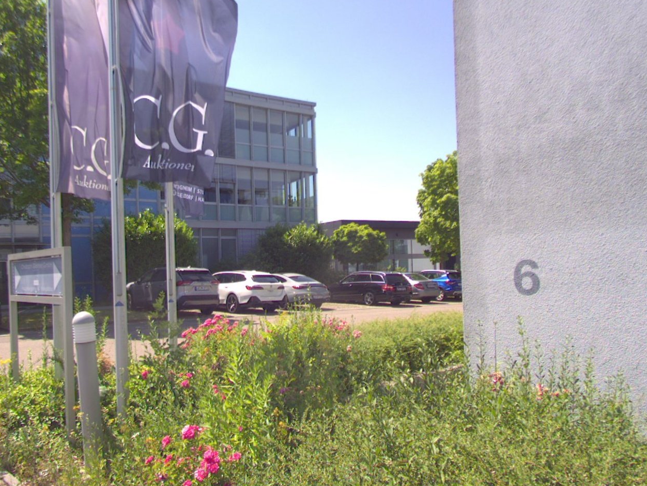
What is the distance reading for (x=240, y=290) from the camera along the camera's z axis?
18.0 m

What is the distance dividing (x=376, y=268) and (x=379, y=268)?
204mm

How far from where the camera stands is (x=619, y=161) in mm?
5512

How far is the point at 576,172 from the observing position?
5764 mm

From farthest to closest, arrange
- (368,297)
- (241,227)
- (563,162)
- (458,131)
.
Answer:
(241,227), (368,297), (458,131), (563,162)

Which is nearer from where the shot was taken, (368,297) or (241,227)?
(368,297)

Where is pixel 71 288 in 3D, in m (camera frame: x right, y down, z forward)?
(-2.09, 0.36, 4.08)

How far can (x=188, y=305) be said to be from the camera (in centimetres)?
1615

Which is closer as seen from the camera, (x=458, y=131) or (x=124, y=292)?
(x=124, y=292)

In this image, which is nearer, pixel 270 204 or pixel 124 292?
pixel 124 292

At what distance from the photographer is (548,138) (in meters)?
5.97

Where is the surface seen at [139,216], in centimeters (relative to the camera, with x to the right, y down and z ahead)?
(-815, -114, 2219)

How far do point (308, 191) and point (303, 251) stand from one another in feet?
23.5

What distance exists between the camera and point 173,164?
4843 millimetres

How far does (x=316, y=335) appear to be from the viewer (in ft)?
23.7

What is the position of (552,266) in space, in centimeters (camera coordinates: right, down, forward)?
(250, 25, 596)

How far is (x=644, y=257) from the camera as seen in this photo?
5368 millimetres

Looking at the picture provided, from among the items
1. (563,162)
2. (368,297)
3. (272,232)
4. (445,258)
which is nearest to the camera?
(563,162)

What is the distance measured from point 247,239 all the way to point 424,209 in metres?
12.1

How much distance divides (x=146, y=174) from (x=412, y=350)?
19.6 ft

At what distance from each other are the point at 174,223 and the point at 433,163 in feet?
101

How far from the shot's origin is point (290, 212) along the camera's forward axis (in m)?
32.5

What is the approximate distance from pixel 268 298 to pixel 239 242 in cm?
1228
